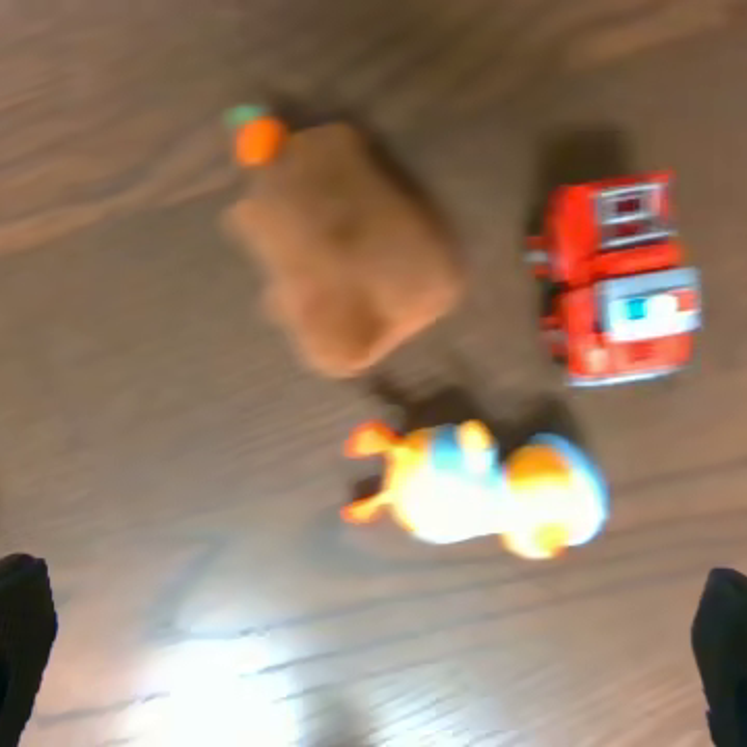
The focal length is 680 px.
[INFO] sideways alignment to the brown plush toy (inches): 0.4 left
[INFO] fingertips to the brown plush toy along approach axis (inches): 8.5
